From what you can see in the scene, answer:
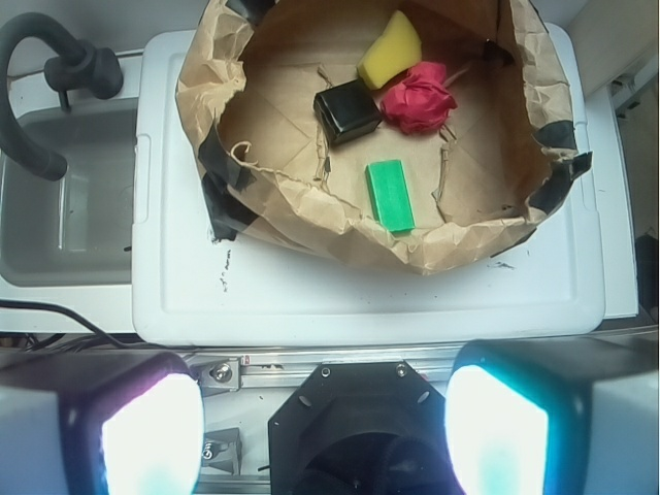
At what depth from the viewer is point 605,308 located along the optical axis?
281 millimetres

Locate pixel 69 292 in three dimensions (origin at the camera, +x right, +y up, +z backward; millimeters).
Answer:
(-227, -37, -304)

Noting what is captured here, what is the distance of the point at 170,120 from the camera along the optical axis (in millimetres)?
304

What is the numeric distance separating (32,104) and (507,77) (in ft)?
1.52

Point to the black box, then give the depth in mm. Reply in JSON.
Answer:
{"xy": [347, 110], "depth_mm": 279}

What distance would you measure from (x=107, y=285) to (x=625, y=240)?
0.47m

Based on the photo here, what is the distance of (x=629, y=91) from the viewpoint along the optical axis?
0.29 meters

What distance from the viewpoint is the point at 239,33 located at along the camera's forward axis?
21.4 centimetres

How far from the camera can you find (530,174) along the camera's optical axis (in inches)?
10.71

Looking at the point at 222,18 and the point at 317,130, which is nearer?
the point at 222,18

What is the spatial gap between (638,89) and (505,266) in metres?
0.23

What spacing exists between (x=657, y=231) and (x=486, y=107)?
20.2 cm

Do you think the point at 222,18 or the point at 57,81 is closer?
the point at 222,18

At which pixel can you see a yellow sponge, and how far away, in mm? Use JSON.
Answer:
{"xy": [391, 51], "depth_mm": 277}

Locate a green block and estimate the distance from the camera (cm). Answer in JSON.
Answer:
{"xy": [391, 193], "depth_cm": 28.5}

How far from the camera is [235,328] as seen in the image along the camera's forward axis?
0.945 feet

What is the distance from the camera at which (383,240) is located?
184 millimetres

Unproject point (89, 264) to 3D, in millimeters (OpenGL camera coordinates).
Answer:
(-208, -11, -306)

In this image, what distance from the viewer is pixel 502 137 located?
294 mm

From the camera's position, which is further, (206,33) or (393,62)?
(393,62)
